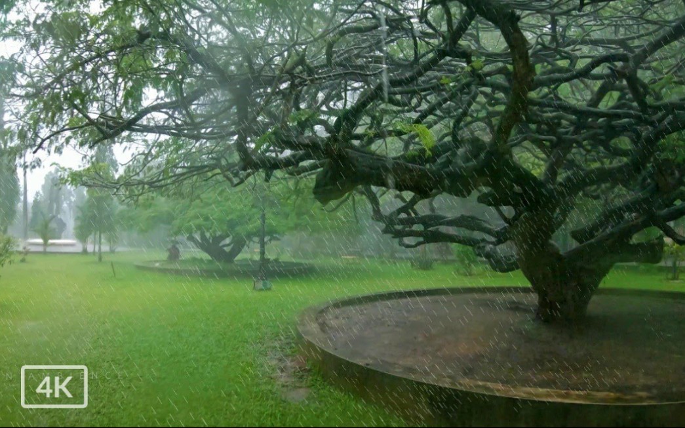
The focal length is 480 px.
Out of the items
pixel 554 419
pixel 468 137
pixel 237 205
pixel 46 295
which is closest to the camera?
pixel 554 419

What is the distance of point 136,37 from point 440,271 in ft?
16.7

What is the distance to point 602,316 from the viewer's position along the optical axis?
5918 millimetres

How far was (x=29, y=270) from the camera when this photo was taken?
3.85 metres

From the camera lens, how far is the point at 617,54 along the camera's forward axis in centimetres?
405

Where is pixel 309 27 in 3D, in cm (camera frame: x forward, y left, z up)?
(420, 29, 163)

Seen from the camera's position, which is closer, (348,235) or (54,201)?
(54,201)

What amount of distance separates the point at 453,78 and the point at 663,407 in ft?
9.96

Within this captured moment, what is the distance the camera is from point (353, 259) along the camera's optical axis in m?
5.31

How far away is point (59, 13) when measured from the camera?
3697 mm

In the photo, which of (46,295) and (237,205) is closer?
(46,295)

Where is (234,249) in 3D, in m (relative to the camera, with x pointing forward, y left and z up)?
(5.55, 1.24, -0.41)

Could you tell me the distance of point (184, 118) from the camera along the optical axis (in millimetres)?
4312

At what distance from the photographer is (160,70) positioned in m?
3.90

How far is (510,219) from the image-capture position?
5.34 meters

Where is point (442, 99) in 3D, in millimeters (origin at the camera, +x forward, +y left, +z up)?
(4453, -927, 1054)

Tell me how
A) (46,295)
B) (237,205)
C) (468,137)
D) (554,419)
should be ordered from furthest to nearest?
(237,205)
(468,137)
(46,295)
(554,419)

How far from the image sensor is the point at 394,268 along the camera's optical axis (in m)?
5.93

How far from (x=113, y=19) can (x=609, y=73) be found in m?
4.70

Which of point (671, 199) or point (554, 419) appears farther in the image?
point (671, 199)

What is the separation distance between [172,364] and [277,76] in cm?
225

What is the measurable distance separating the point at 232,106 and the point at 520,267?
366 centimetres

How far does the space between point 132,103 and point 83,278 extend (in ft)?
4.94
